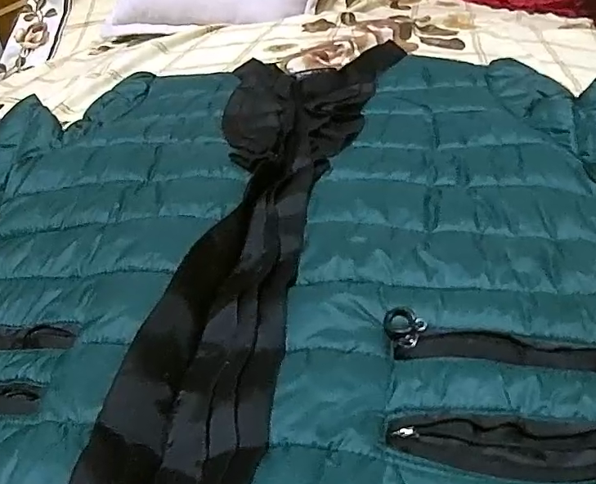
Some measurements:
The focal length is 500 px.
How far is the spot at pixel (207,371) located from the spot at pixel (522,400) in mm? -> around 129 millimetres
How far is the spot at pixel (102,348) located from the spot at pixel (165,365) in mm? -> around 36 millimetres
How far is the spot at pixel (474,129) located from the spot at pixel (274,171) in mm? -> around 150 millimetres
At what distance from the camera does the spot at pixel (207,371) appear in mm? -> around 203 millimetres
Which one is deeper in the image, the spot at pixel (474,129) or the spot at pixel (12,40)? -> the spot at pixel (12,40)
What's the depth to the spot at pixel (274,171) in mm? -> around 318 millimetres
What's the distance to the spot at pixel (522,400) from the camera position in mm? -> around 171 millimetres
i need the depth for the spot at pixel (165,365)
Give it in mm. -> around 203 millimetres
